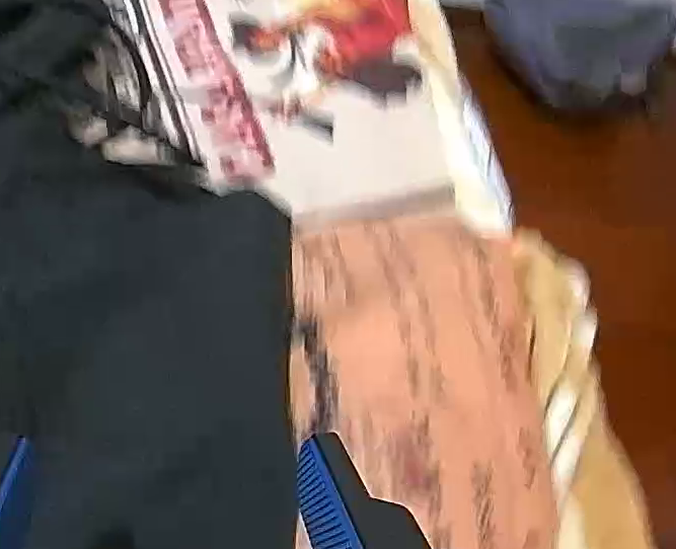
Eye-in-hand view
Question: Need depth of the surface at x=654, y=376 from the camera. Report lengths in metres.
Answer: 1.006 metres

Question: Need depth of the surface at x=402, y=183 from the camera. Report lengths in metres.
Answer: 0.425 metres

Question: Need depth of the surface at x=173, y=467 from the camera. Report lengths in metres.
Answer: 0.217 metres

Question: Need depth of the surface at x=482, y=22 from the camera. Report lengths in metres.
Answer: 1.504 metres

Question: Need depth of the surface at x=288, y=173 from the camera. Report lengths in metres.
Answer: 0.409 metres

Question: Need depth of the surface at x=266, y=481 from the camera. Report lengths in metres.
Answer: 0.218 metres

